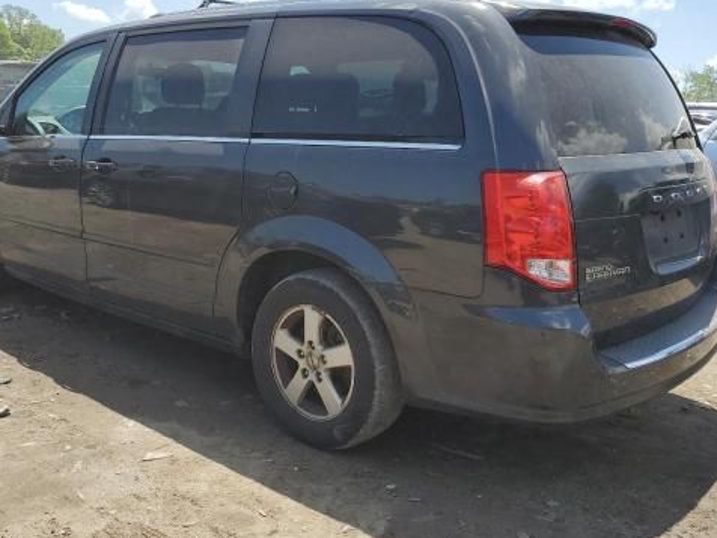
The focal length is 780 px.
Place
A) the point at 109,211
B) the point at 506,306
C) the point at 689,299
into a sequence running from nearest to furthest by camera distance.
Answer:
the point at 506,306 → the point at 689,299 → the point at 109,211

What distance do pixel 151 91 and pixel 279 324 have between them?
1516 millimetres

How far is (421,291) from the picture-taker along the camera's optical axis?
9.57 ft

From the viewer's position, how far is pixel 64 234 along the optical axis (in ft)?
14.6

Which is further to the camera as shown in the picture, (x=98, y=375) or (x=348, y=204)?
(x=98, y=375)

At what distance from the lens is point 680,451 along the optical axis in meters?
3.54

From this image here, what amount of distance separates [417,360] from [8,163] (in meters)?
3.21

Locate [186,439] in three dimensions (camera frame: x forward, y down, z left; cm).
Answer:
(354, 77, 78)

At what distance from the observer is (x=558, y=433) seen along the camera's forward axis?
3.64 m

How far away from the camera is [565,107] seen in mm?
2918

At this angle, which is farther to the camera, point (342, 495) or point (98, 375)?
point (98, 375)

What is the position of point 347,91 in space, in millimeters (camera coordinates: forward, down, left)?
(3213, -738, 47)

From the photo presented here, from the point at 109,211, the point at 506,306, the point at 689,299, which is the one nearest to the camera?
the point at 506,306

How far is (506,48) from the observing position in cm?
287

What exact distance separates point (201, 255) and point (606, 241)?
6.01ft

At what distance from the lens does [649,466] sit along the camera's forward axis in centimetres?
339

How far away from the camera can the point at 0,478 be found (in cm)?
315

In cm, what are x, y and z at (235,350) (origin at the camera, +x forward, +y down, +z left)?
(374, 39, 59)

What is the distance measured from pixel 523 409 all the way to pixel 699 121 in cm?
888

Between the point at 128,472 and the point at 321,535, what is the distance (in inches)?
35.9

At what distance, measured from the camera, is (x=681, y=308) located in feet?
10.9

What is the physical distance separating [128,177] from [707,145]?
14.8ft
